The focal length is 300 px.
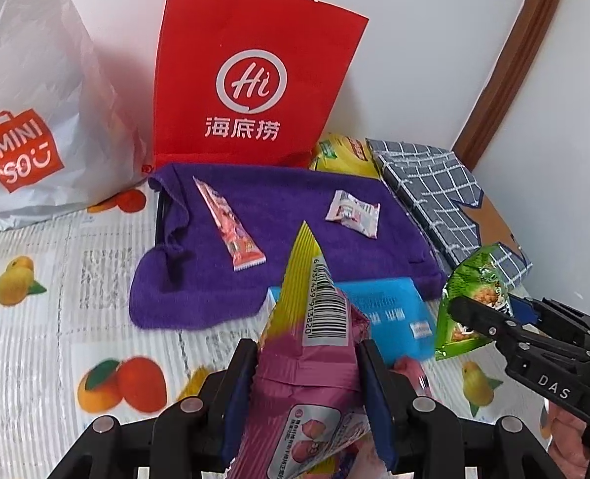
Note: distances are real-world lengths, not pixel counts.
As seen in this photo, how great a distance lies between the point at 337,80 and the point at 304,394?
36.4 cm

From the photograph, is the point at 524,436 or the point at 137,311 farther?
the point at 137,311

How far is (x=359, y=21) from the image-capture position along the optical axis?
28.5 cm

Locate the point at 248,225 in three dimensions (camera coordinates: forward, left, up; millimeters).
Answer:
(368, 57, 18)

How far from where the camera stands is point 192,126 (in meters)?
0.342

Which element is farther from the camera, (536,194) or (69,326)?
(536,194)

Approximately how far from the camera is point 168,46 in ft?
0.840

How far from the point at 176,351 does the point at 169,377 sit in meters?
0.026

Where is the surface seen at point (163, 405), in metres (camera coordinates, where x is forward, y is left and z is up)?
(0.201, 0.108, -0.130)

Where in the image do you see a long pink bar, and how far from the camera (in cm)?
(227, 229), 33.1 cm

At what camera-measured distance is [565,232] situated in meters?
0.466

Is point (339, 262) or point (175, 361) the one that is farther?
point (339, 262)

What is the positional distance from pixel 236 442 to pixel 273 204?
35.1 centimetres

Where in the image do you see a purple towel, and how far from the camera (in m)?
(272,242), 0.358 m

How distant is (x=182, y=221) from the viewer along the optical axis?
329mm

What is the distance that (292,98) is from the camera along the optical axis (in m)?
0.353

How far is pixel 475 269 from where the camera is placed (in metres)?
0.178

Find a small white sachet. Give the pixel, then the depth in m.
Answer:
[354,214], 0.409 m

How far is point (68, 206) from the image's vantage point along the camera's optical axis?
0.300 metres

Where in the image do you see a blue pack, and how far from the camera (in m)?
(390, 317), 0.250 m

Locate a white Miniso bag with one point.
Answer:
(16, 111)

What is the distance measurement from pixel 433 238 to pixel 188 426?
42.0 cm

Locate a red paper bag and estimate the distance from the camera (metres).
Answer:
(252, 81), 0.322 metres
